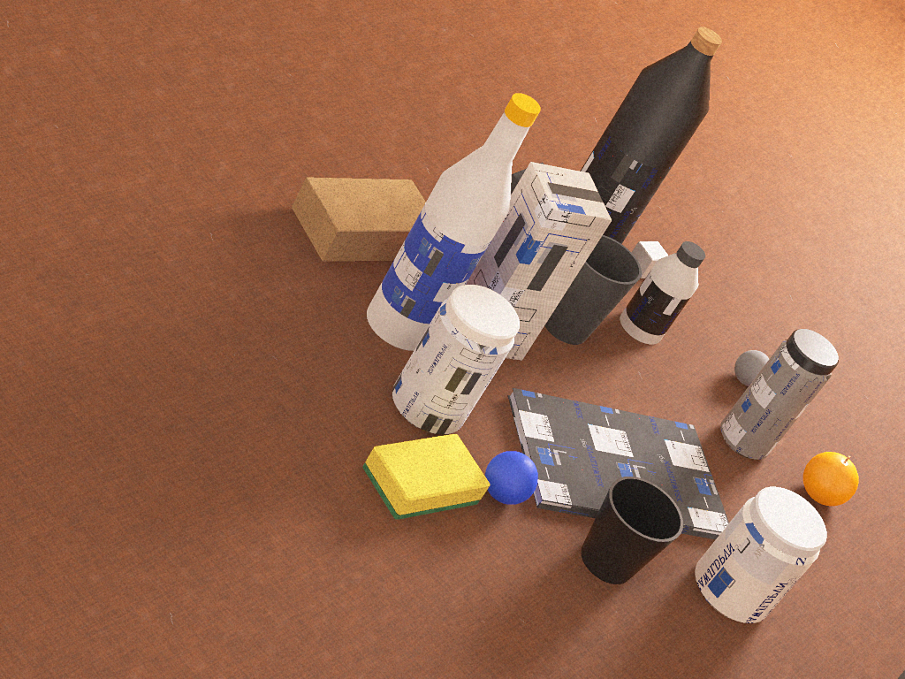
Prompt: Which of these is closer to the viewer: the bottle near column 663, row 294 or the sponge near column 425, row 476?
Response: That's the sponge.

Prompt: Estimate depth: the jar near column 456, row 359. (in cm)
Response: Close to 167 centimeters.

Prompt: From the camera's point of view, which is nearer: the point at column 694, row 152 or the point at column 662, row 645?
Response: The point at column 662, row 645, I think.

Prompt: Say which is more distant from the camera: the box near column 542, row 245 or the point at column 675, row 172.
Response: I'd go with the point at column 675, row 172.

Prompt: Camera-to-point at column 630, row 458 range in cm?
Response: Somewhere near 182 centimeters.

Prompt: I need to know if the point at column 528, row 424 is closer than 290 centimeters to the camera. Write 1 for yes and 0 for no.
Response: 1

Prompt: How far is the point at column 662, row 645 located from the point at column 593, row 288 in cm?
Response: Around 41 centimeters, point to point.

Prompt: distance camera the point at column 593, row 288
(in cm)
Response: Around 188 centimeters.

